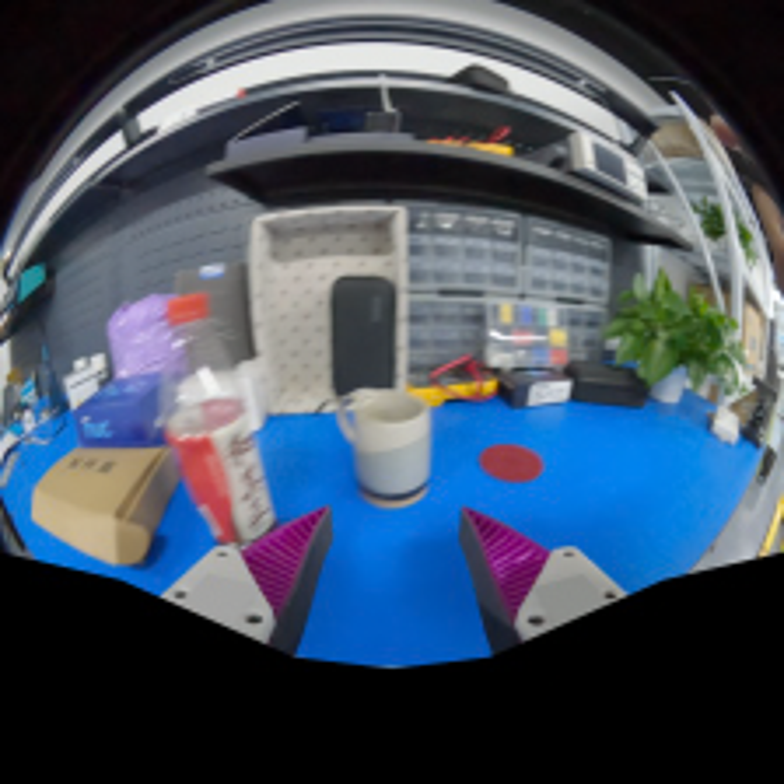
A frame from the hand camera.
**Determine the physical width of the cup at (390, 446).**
7.7 cm, roughly.

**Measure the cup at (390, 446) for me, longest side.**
Approximately 11.8 cm.

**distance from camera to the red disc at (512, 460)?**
38.8 cm or so.

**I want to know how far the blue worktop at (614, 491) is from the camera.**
It's roughly 29.7 cm from the lens.

